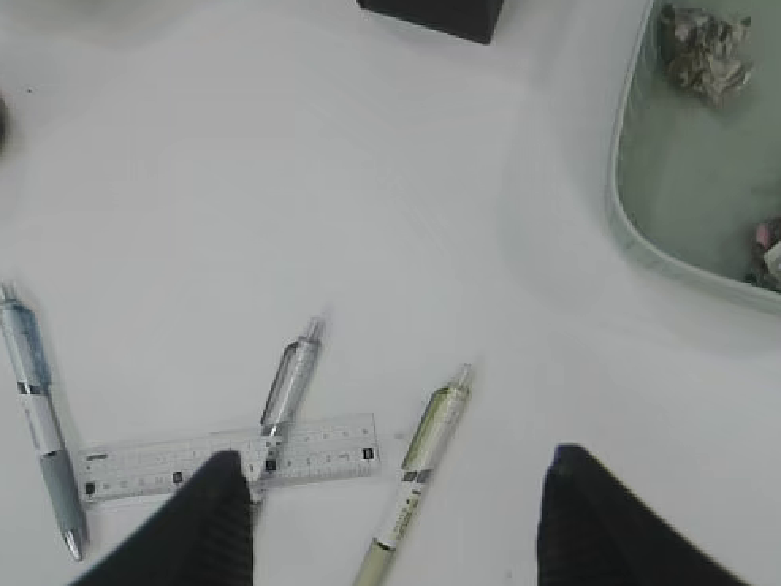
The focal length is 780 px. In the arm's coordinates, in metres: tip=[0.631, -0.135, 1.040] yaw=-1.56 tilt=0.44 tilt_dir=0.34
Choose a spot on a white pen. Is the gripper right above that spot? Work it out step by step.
White pen: at (444, 412)
Where the gripper would land: (460, 352)
Error right in the picture: about -0.007 m
Error up in the picture: about -0.027 m
Picture right, in the arm's axes = (cos(yaw), sin(yaw)) = (cos(-1.56), sin(-1.56)) = (0.011, -1.000)
Picture up, in the arm's axes = (-sin(yaw), cos(yaw)) = (1.000, 0.011)
Move = error right * picture right + error up * picture up = -0.007 * (0.011, -1.000) + (-0.027) * (1.000, 0.011) = (-0.027, 0.007) m
New position = tip + move = (0.631, -0.135) + (-0.027, 0.007) = (0.604, -0.128) m
Length of the move = sqrt((-0.027)^2 + 0.007^2) = 0.028 m
Lined up (within 0.02 m)? 0.028 >= 0.02, so no
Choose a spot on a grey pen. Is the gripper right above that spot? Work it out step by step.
Grey pen: at (21, 333)
Where the gripper would land: (460, 352)
Error right in the picture: about -0.227 m
Error up in the picture: about 0.009 m
Picture right, in the arm's axes = (cos(yaw), sin(yaw)) = (cos(-1.56), sin(-1.56)) = (0.011, -1.000)
Picture up, in the arm's axes = (-sin(yaw), cos(yaw)) = (1.000, 0.011)
Move = error right * picture right + error up * picture up = -0.227 * (0.011, -1.000) + 0.009 * (1.000, 0.011) = (0.007, 0.227) m
New position = tip + move = (0.631, -0.135) + (0.007, 0.227) = (0.638, 0.092) m
Length of the move = sqrt(0.007^2 + 0.227^2) = 0.227 m
Lined up (within 0.02 m)? 0.227 >= 0.02, so no
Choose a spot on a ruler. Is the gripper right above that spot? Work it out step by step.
Ruler: at (330, 449)
Where the gripper would land: (460, 352)
Error right in the picture: about -0.065 m
Error up in the picture: about -0.047 m
Picture right, in the arm's axes = (cos(yaw), sin(yaw)) = (cos(-1.56), sin(-1.56)) = (0.011, -1.000)
Picture up, in the arm's axes = (-sin(yaw), cos(yaw)) = (1.000, 0.011)
Move = error right * picture right + error up * picture up = -0.065 * (0.011, -1.000) + (-0.047) * (1.000, 0.011) = (-0.048, 0.064) m
New position = tip + move = (0.631, -0.135) + (-0.048, 0.064) = (0.583, -0.071) m
Length of the move = sqrt((-0.048)^2 + 0.064^2) = 0.080 m
Lined up (within 0.02 m)? 0.080 >= 0.02, so no
